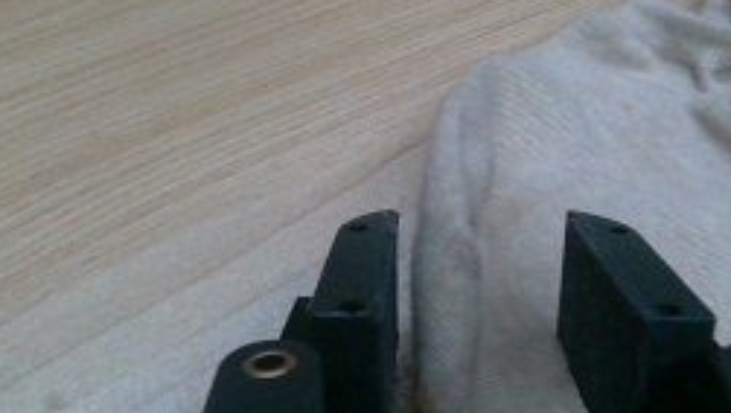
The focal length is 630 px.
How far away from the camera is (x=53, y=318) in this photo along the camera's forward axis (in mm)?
118

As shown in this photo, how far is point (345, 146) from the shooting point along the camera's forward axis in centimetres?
14.2

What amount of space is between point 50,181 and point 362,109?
0.067m

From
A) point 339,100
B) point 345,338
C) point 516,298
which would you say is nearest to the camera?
point 345,338

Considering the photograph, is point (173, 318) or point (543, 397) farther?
point (173, 318)

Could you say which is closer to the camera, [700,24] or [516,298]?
[516,298]

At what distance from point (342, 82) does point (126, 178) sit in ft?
0.173

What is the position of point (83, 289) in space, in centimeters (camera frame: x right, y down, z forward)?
(-5.2, 1.6, 12.1)

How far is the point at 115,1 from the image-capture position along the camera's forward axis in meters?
0.167

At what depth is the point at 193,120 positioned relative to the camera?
145 millimetres

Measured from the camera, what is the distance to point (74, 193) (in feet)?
0.437

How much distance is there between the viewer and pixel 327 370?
0.244ft

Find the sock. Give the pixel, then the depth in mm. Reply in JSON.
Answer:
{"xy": [706, 158], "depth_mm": 131}

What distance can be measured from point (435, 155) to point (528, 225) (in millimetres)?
24

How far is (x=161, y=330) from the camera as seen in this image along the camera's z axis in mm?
117

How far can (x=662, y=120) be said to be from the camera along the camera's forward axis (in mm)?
139

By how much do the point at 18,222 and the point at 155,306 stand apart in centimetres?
3.4

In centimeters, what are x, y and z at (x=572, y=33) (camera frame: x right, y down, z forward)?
(5.3, -4.5, 16.0)
